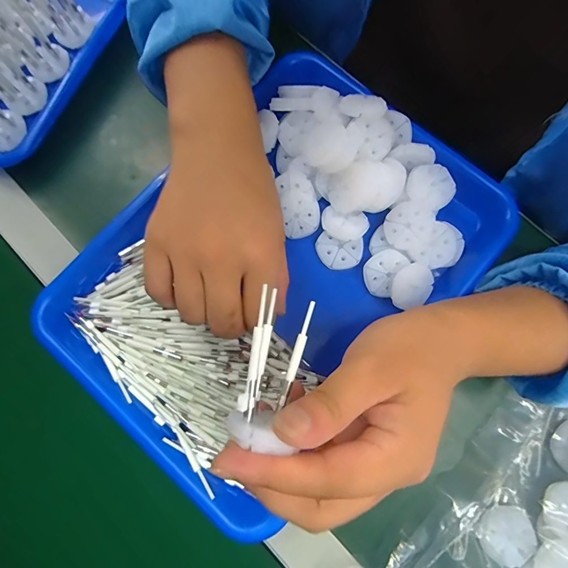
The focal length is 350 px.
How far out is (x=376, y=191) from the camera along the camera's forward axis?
0.274m

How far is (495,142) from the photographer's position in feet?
1.023

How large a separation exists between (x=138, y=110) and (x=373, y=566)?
0.431 metres

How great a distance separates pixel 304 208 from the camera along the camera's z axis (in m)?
0.289

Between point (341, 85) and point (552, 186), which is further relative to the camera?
point (341, 85)

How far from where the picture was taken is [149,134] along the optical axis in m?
0.336

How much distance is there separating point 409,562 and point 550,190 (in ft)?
0.964

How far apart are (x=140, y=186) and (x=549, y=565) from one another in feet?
1.424

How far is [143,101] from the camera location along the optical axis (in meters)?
0.343

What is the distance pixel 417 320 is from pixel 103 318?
238mm

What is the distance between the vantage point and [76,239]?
31.3 cm

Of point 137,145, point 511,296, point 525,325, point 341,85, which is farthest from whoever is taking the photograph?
point 137,145

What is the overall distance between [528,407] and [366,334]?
0.552 feet

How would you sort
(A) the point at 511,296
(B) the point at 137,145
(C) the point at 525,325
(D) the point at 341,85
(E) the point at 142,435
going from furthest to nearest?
(B) the point at 137,145
(D) the point at 341,85
(E) the point at 142,435
(A) the point at 511,296
(C) the point at 525,325

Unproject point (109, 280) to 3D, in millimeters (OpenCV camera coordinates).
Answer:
(-146, -3, 295)

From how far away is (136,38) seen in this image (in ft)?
0.865

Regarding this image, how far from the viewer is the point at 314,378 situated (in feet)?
0.899

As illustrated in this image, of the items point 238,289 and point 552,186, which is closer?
point 238,289

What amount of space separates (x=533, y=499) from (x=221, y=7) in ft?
1.335

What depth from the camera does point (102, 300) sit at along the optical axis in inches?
11.18

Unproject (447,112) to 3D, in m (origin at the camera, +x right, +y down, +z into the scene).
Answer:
(0.148, -0.154, 0.318)

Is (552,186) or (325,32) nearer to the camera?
(552,186)

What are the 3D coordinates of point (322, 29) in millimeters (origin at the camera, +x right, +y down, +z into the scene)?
(36, -237, 328)
